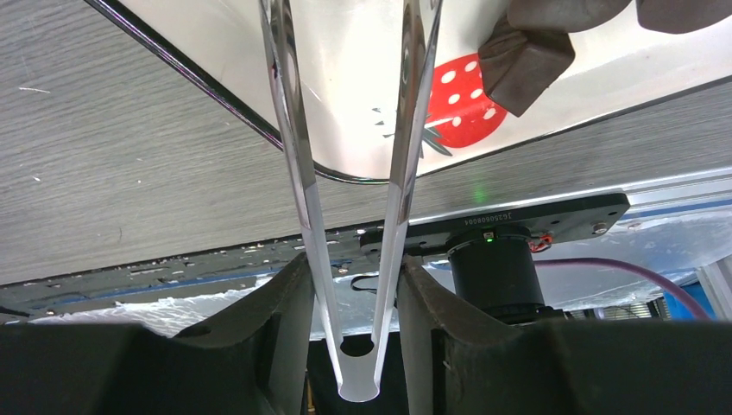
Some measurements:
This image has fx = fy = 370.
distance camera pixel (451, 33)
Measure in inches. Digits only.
5.1

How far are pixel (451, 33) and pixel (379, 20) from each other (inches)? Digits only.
1.0

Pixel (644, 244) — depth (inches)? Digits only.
14.7

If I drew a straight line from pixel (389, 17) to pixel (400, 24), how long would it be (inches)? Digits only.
0.2

